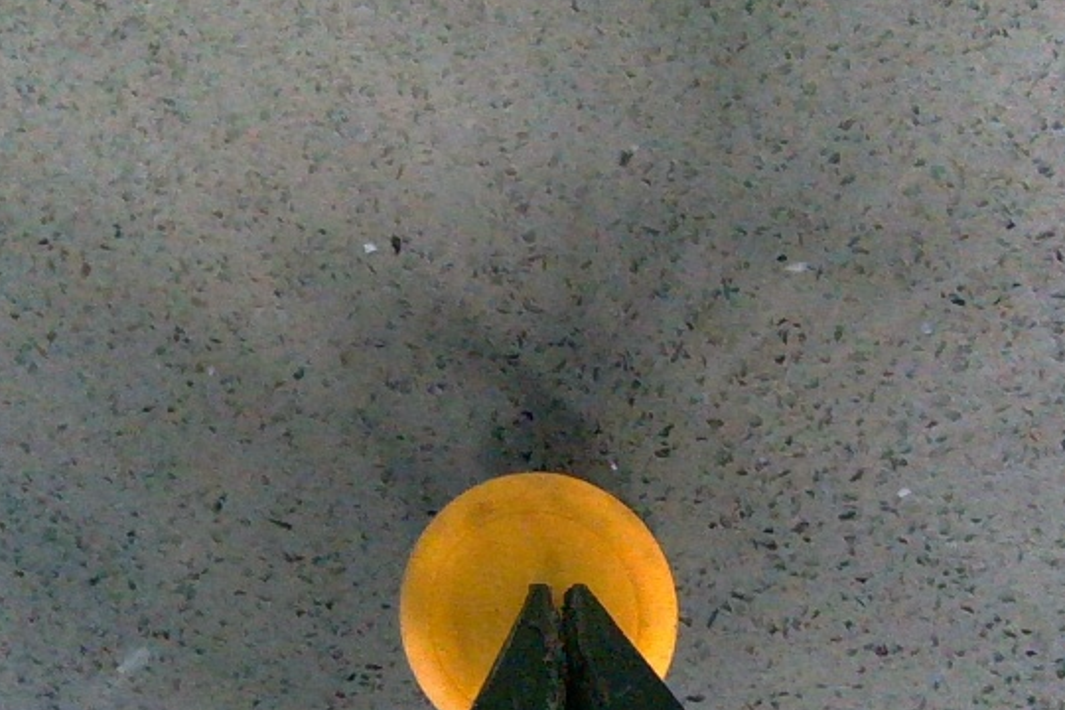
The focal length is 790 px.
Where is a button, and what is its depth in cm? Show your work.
Location: (496, 555)
Endpoints: (398, 620), (665, 557)
Size in pixels = √((665 - 398)² + (620 - 557)²) = 274 px
Real size ≈ 3.6 cm
Depth = focal length × real size / size in pixels = 790 × 3.6 / 274 = 10.4 cm
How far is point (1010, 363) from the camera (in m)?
0.159
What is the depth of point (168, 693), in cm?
17.1
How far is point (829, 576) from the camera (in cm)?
15.9
